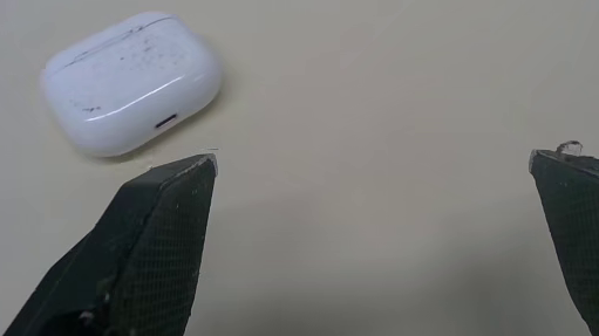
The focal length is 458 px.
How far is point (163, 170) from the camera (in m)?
0.086
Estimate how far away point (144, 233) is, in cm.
6.5
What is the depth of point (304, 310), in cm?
9.4
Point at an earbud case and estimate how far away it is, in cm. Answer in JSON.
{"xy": [133, 82], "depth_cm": 13.6}
